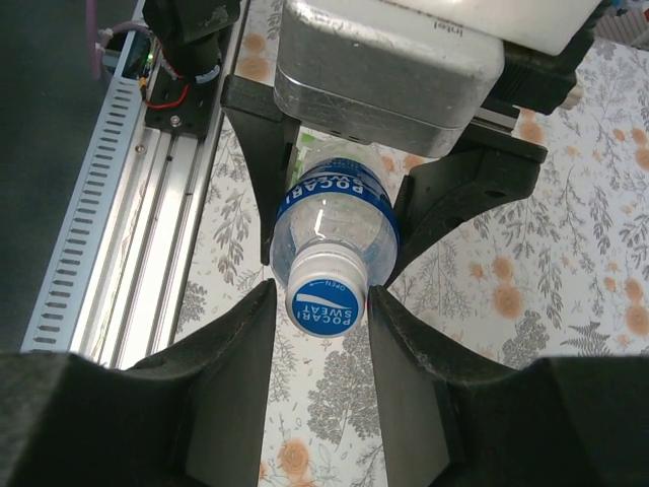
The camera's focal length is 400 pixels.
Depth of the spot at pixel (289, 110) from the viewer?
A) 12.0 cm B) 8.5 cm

B)

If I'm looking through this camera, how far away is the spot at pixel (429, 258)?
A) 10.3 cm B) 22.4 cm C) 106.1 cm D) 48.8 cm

D)

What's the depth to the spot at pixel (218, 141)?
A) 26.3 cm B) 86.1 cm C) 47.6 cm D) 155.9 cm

C)

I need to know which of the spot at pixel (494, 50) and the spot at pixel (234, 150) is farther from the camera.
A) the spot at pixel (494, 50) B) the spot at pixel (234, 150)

B)

